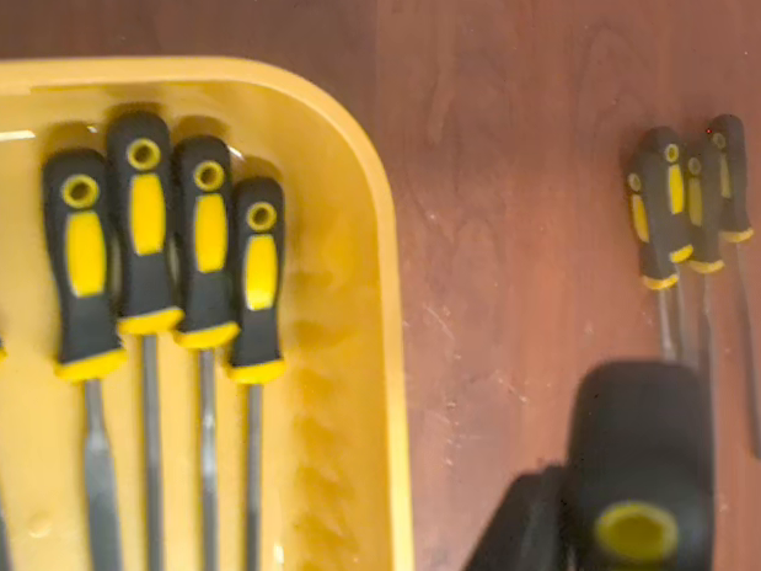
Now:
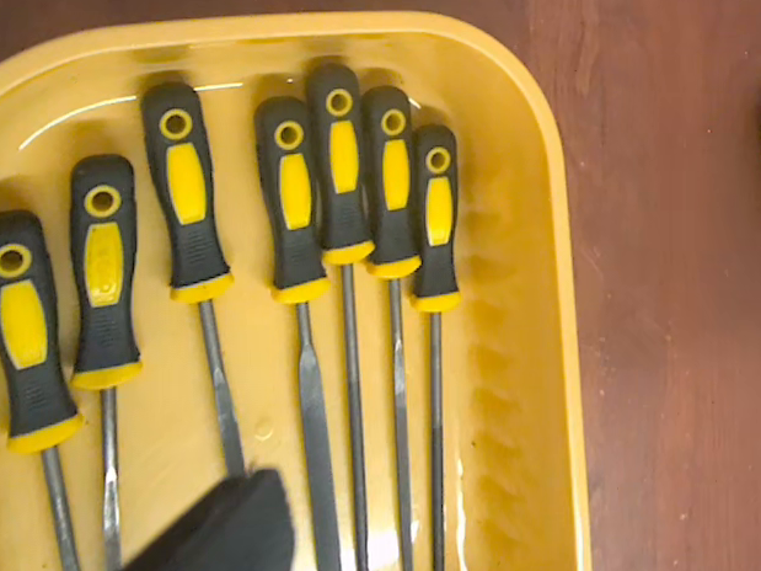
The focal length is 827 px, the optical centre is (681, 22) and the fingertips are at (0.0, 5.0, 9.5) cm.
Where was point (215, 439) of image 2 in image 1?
out of view
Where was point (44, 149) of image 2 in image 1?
out of view
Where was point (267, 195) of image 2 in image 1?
[52, 258]
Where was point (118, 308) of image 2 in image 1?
out of view
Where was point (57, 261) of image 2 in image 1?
out of view
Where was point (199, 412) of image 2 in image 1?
out of view
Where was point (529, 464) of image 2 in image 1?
[358, 553]
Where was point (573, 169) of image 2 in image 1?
[419, 224]
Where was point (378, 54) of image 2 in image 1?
[195, 101]
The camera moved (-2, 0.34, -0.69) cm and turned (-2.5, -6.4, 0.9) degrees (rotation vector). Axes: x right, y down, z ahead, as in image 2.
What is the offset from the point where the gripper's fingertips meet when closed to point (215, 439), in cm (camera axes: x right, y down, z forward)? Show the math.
In image 1: out of view, so can't triangulate
Depth ~ 26.3 cm
Right of the camera ~ -14.8 cm
Down from the camera ~ 12.4 cm
From the fingertips = (right, down, depth) - fingertips = (-14.8, 12.4, 26.3) - (0.0, 5.0, 9.5) = (-14.8, 7.4, 16.8) cm
Would the fingertips close on that exact spot? no
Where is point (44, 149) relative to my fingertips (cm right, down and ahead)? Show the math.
In image 1: out of view, so can't triangulate
Depth ~ 23.9 cm
Right of the camera ~ -18.4 cm
Down from the camera ~ 3.4 cm
From the fingertips = (right, down, depth) - fingertips = (-18.4, 3.4, 23.9) - (0.0, 5.0, 9.5) = (-18.4, -1.6, 14.4) cm
Would the fingertips close on that exact spot? no
